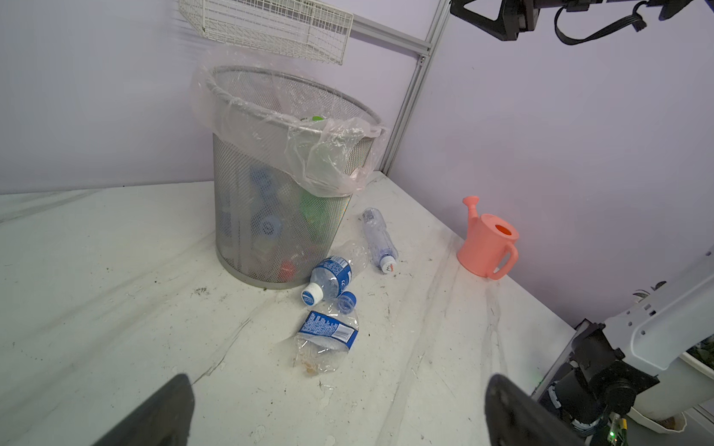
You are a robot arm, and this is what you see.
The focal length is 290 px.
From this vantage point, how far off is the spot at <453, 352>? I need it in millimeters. 522
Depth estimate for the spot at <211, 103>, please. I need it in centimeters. 35
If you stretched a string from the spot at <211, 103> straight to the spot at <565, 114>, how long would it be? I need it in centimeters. 77
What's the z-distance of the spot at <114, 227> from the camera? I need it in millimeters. 488
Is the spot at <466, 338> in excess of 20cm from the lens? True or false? true
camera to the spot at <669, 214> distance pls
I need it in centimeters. 62
